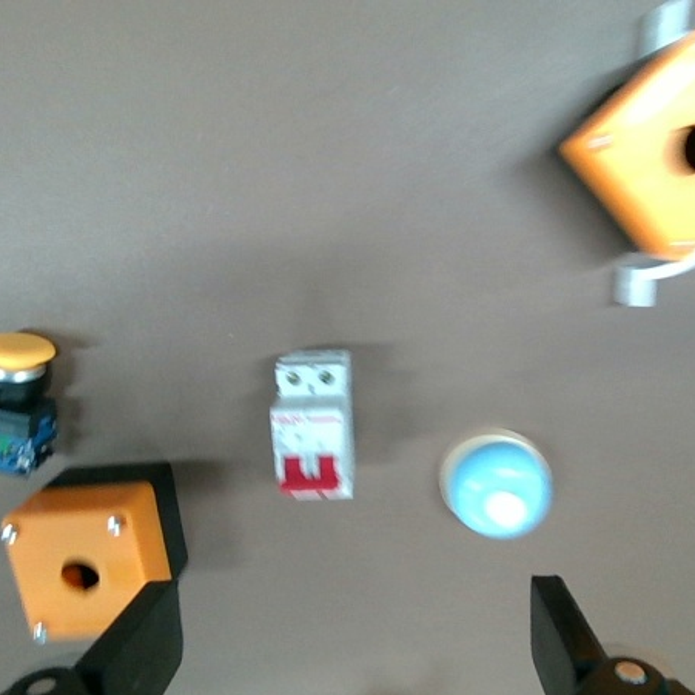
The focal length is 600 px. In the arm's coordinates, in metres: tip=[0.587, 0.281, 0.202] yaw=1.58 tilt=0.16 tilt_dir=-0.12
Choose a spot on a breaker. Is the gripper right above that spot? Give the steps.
Breaker: at (315, 424)
Going straight down, the gripper lands at: (380, 380)
Error right in the image ~ -0.031 m
Error up in the image ~ -0.006 m
Image right, in the arm's axes = (cos(yaw), sin(yaw)) = (cos(1.58), sin(1.58)) = (-0.009, 1.000)
Image up, in the arm's axes = (-sin(yaw), cos(yaw)) = (-1.000, -0.009)
Move = error right * image right + error up * image up = -0.031 * (-0.009, 1.000) + (-0.006) * (-1.000, -0.009) = (0.006, -0.031) m
New position = tip + move = (0.587, 0.281) + (0.006, -0.031) = (0.593, 0.250) m
Length of the move = sqrt(0.006**2 + (-0.031)**2) = 0.032 m
Lined up (within 0.02 m)? 0.032 >= 0.02, so no
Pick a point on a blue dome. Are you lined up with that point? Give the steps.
Blue dome: at (495, 483)
Going straight down, the gripper lands at: (380, 380)
Error right in the image ~ 0.066 m
Error up in the image ~ -0.052 m
Image right, in the arm's axes = (cos(yaw), sin(yaw)) = (cos(1.58), sin(1.58)) = (-0.009, 1.000)
Image up, in the arm's axes = (-sin(yaw), cos(yaw)) = (-1.000, -0.009)
Move = error right * image right + error up * image up = 0.066 * (-0.009, 1.000) + (-0.052) * (-1.000, -0.009) = (0.051, 0.066) m
New position = tip + move = (0.587, 0.281) + (0.051, 0.066) = (0.638, 0.347) m
Length of the move = sqrt(0.051**2 + 0.066**2) = 0.083 m
Lined up (within 0.02 m)? 0.083 >= 0.02, so no
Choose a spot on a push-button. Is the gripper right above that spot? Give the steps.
Push-button: at (11, 404)
Going straight down, the gripper lands at: (380, 380)
Error right in the image ~ -0.207 m
Error up in the image ~ -0.005 m
Image right, in the arm's axes = (cos(yaw), sin(yaw)) = (cos(1.58), sin(1.58)) = (-0.009, 1.000)
Image up, in the arm's axes = (-sin(yaw), cos(yaw)) = (-1.000, -0.009)
Move = error right * image right + error up * image up = -0.207 * (-0.009, 1.000) + (-0.005) * (-1.000, -0.009) = (0.007, -0.207) m
New position = tip + move = (0.587, 0.281) + (0.007, -0.207) = (0.594, 0.074) m
Length of the move = sqrt(0.007**2 + (-0.207)**2) = 0.207 m
Lined up (within 0.02 m)? 0.207 >= 0.02, so no
